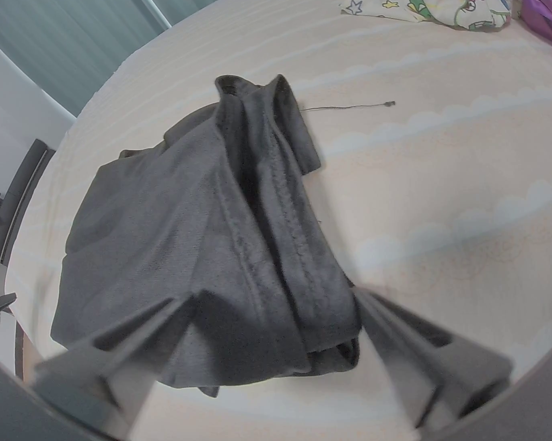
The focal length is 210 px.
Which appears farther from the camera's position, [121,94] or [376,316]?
[121,94]

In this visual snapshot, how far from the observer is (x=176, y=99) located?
261 millimetres

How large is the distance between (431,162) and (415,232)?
47 millimetres

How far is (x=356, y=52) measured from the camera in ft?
0.536

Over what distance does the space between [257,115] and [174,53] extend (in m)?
0.532

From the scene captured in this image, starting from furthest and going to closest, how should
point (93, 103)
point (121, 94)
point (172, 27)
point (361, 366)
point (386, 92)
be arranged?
1. point (172, 27)
2. point (93, 103)
3. point (121, 94)
4. point (386, 92)
5. point (361, 366)

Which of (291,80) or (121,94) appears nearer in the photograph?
(291,80)

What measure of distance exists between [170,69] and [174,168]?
0.350 metres

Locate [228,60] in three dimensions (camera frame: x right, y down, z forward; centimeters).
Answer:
(-7.1, -23.9, 25.3)

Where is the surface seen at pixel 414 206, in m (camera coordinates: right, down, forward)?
(0.078, -0.006, 0.105)

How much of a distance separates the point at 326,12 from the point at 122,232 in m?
0.415

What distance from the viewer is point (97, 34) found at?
847 millimetres

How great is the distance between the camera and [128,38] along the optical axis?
0.961 metres

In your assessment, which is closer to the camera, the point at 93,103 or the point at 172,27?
the point at 93,103

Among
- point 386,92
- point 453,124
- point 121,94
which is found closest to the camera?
point 453,124

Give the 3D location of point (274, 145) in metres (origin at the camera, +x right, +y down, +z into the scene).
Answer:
(0.000, -0.043, 0.115)

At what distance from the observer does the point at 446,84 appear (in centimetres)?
11.8

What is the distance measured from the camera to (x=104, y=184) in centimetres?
20.9

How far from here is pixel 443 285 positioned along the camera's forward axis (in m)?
0.087

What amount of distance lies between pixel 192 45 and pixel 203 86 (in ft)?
0.950

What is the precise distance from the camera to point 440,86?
119mm

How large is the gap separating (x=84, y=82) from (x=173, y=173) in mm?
2275

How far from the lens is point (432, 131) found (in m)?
0.114
